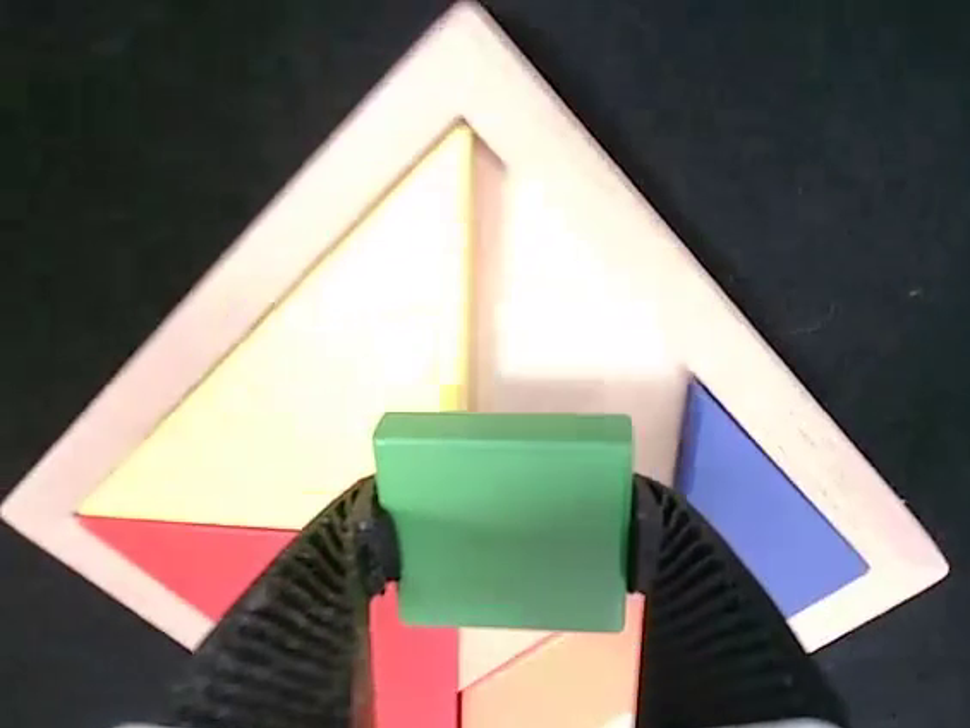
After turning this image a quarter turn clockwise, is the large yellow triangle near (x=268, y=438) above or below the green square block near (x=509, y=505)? above
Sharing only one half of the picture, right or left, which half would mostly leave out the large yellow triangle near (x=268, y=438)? right
